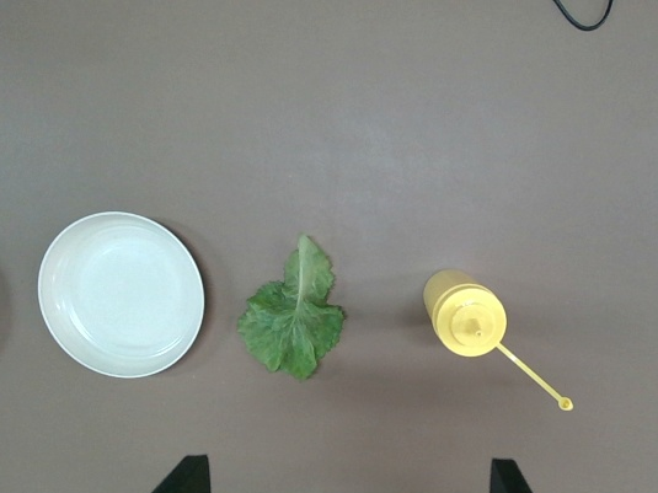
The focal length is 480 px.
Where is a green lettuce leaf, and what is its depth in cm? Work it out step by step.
Location: (289, 326)
Opposite edges: (260, 361), (332, 273)
Size in pixels = sqrt((332 - 260)**2 + (361 - 273)**2) = 114 px
Physical size ~ 13.8 cm
Distance from the camera = focal length * physical size / size in pixels = 480 * 13.8 / 114 = 58.1 cm
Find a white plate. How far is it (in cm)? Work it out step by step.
Location: (119, 279)
Opposite edges: (38, 294), (203, 294)
Size in pixels = 203 - 38 = 165 px
Physical size ~ 19.6 cm
Distance from the camera = focal length * physical size / size in pixels = 480 * 19.6 / 165 = 57.0 cm
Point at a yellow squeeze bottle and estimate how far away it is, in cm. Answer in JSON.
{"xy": [466, 314], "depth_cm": 40.6}
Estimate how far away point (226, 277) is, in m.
0.58
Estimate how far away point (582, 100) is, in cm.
53.9
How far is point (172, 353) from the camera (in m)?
0.57
